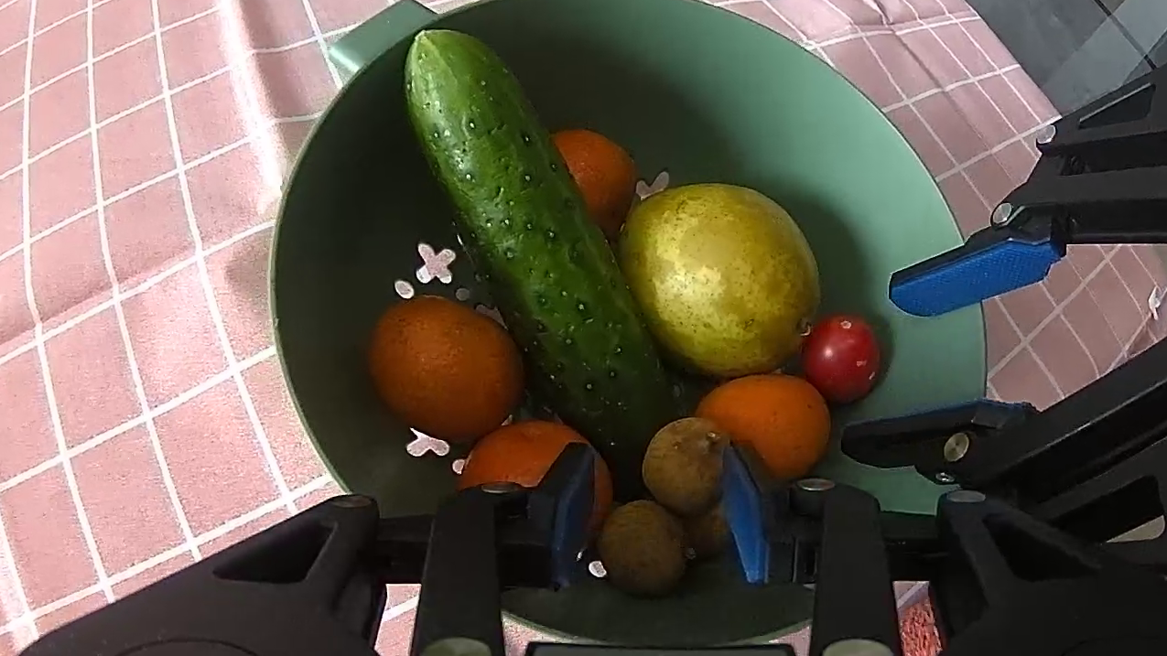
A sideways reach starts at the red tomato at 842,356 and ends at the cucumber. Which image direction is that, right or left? left
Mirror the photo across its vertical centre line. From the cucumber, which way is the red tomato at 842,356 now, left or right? left
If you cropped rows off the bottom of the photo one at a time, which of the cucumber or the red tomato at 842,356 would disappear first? the red tomato
